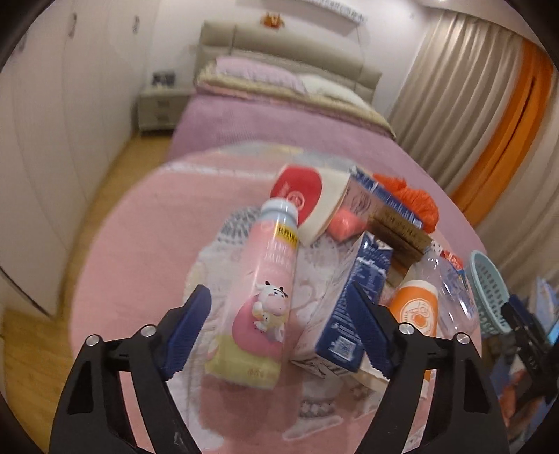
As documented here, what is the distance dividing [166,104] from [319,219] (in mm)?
1869

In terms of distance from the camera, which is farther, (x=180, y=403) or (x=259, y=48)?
(x=259, y=48)

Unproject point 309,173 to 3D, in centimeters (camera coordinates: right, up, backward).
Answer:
(3.1, 6.3, -22.8)

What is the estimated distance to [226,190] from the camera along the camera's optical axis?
0.25 m

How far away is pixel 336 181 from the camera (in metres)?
0.22

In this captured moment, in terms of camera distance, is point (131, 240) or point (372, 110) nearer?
point (131, 240)

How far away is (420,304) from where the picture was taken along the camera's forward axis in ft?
0.55

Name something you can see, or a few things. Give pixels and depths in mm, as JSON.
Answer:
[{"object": "pink drink bottle", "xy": [266, 297], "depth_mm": 134}]

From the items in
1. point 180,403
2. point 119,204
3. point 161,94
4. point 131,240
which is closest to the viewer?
point 180,403

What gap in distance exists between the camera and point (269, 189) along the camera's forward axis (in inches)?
10.86

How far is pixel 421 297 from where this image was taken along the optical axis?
0.17 meters

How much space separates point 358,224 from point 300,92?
144.7 centimetres

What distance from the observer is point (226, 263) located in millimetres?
194

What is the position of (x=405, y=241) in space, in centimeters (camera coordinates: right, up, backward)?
(14.8, -1.2, -22.4)

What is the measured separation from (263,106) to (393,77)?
194.7 cm

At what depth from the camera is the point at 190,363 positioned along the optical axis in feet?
0.42

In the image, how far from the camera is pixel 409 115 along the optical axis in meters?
1.90

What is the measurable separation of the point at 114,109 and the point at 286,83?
4.112 ft
